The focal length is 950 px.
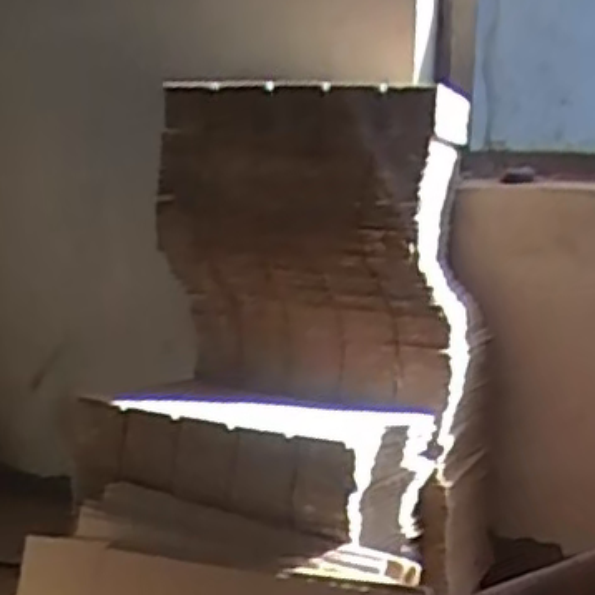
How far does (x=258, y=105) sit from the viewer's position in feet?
3.201

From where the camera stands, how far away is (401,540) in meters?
0.873

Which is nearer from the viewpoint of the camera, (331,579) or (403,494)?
(331,579)

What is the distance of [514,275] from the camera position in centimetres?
107.2

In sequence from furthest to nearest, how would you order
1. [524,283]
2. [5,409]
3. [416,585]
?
[5,409]
[524,283]
[416,585]

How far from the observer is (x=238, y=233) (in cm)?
97.3

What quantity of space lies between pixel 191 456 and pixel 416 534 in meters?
0.232

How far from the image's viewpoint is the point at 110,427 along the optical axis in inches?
33.49

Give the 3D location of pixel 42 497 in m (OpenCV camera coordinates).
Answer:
(-0.320, 0.251, 1.183)

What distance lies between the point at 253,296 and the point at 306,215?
3.85 inches

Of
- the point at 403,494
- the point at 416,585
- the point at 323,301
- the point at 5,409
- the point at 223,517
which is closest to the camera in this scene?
the point at 416,585

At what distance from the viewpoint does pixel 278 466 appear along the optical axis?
76.7cm

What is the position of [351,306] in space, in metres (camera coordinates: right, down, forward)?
(0.054, 0.009, 0.956)

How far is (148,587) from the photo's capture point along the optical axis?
77.0 cm

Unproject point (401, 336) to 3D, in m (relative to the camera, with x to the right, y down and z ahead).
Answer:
(0.100, 0.038, 0.914)

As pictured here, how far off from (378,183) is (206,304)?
21.3 cm

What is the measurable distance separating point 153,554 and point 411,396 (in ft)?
0.939

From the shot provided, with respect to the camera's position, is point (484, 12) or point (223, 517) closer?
point (223, 517)

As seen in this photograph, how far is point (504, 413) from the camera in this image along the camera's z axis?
1075 millimetres

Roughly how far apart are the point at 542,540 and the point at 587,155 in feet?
1.511

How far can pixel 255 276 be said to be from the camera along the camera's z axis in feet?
3.202

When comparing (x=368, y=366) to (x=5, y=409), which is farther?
(x=5, y=409)

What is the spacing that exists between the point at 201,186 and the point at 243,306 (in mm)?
129
